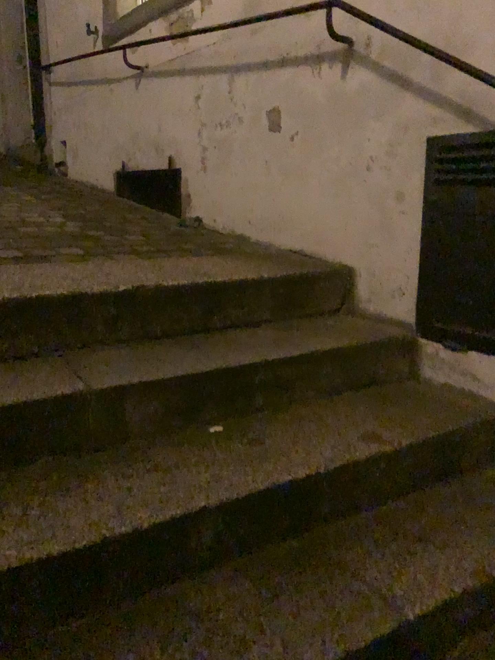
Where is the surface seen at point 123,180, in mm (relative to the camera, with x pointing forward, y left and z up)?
(3332, 747, 866)

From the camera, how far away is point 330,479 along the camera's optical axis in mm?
1291

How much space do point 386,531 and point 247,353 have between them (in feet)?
1.89

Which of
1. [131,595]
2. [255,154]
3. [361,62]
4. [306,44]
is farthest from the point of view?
[255,154]

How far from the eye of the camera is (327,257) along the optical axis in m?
2.04

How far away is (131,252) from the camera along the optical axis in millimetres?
1985

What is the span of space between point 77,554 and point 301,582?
0.45 m

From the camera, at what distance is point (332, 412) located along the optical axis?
5.10 feet

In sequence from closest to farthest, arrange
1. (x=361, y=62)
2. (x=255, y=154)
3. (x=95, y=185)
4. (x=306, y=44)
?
(x=361, y=62)
(x=306, y=44)
(x=255, y=154)
(x=95, y=185)

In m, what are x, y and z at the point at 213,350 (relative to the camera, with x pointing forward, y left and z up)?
(1.55, 0.09, -0.08)

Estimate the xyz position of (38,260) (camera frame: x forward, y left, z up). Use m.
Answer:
(1.77, 0.67, 0.20)

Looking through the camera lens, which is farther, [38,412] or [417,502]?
[417,502]

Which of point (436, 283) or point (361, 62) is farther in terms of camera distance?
point (361, 62)

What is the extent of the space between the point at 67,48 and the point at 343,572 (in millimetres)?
4041

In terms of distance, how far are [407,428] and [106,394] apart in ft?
2.62

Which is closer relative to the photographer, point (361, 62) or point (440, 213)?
point (440, 213)

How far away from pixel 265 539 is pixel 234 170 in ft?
5.58

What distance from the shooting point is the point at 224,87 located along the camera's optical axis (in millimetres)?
2447

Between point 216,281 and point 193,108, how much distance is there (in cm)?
135

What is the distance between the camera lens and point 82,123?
3.80 m

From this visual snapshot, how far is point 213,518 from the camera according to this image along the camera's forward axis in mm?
1131

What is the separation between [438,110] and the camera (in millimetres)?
1591

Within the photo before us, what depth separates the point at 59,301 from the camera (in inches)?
56.7
